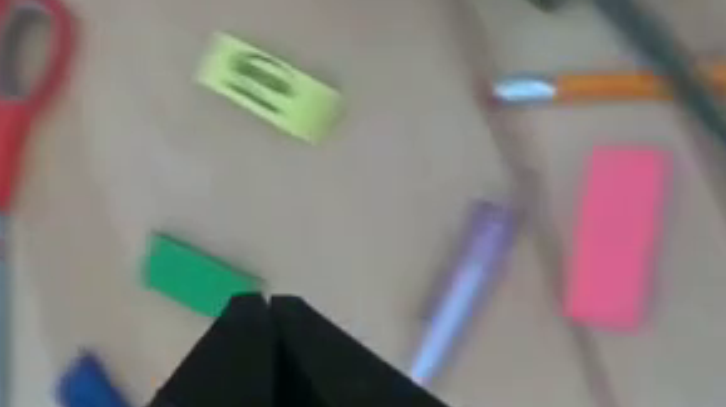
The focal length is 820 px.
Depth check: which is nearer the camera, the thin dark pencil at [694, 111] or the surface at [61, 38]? The thin dark pencil at [694, 111]
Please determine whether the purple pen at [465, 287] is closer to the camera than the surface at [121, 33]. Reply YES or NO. YES
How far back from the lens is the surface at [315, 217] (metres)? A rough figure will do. 0.27 metres
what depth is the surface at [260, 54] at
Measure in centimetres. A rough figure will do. 28 centimetres
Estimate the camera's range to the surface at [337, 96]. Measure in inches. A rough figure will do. 11 inches
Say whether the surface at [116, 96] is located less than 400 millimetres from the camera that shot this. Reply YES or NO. YES
